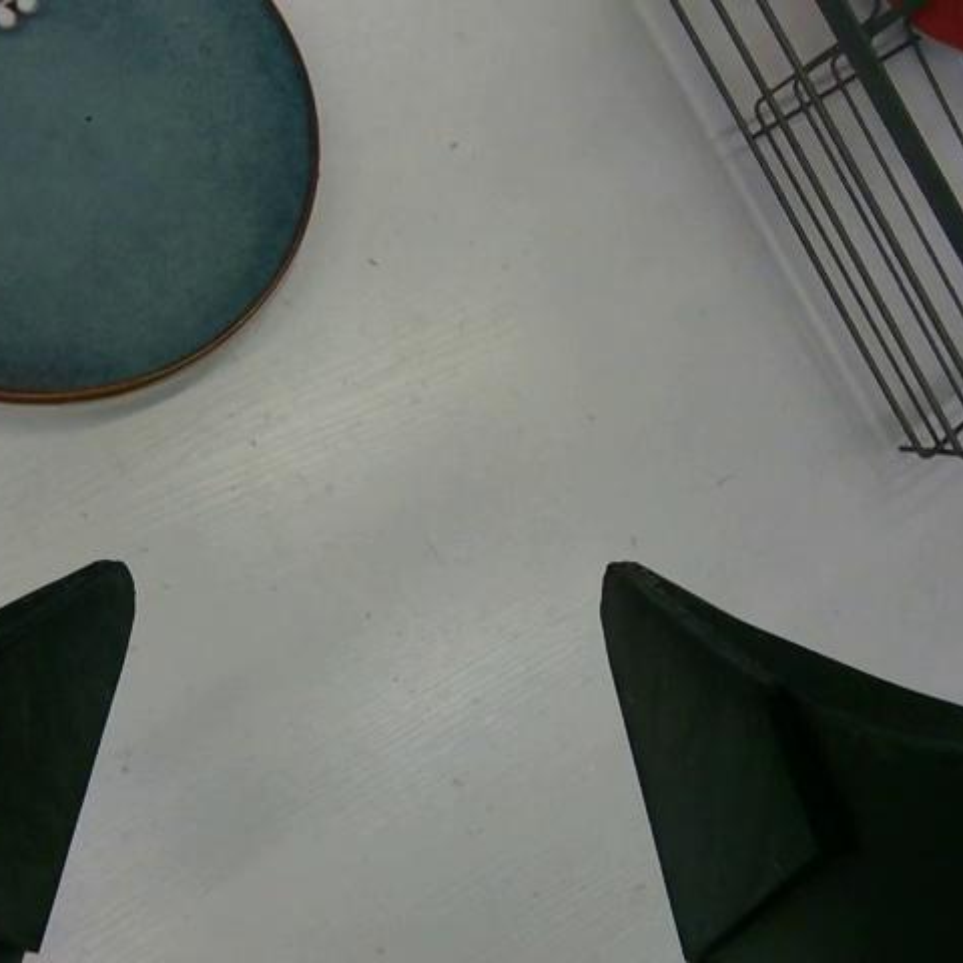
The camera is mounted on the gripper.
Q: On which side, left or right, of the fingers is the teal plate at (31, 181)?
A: Left
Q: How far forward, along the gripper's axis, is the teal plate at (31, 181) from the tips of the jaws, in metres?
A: 0.207m
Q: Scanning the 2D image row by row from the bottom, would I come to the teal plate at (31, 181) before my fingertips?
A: No
